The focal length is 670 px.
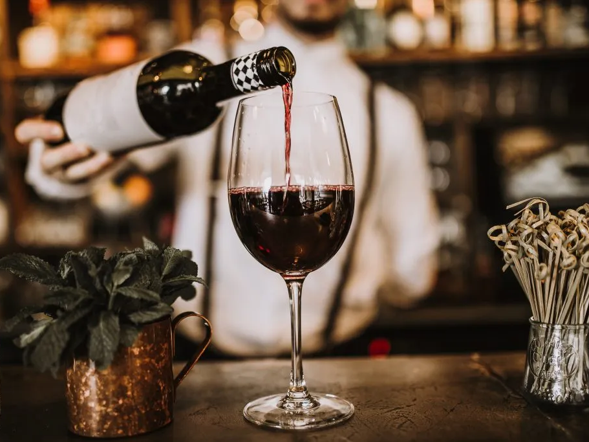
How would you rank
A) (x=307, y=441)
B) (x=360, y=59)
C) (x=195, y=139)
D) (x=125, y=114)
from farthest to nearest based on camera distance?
(x=360, y=59), (x=195, y=139), (x=125, y=114), (x=307, y=441)

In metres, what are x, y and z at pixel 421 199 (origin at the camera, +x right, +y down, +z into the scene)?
(0.42, -0.07, 2.24)

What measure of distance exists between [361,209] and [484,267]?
1017mm

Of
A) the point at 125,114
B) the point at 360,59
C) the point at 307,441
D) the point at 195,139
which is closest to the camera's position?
the point at 307,441

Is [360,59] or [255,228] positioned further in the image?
[360,59]

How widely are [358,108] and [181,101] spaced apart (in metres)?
1.30

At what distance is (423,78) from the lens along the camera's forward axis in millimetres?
2987

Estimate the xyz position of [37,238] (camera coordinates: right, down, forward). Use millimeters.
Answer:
(-1140, 78, 2938)

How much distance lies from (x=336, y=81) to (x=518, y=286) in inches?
45.8

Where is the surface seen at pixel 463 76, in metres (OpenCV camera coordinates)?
(0.76, -0.65, 3.01)

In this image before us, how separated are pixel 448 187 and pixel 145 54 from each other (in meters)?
1.45

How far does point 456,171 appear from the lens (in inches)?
118

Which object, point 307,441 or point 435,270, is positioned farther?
point 435,270

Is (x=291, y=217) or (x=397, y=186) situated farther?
(x=397, y=186)

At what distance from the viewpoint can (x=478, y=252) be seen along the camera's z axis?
2906mm

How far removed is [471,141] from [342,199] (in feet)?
7.71

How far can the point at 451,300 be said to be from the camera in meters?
2.75

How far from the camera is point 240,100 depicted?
0.77 meters

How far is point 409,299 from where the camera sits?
90.9 inches

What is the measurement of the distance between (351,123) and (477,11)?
1.05 m

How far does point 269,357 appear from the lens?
6.83 ft

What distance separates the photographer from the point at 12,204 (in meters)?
2.85

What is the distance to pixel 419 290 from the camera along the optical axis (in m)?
2.23
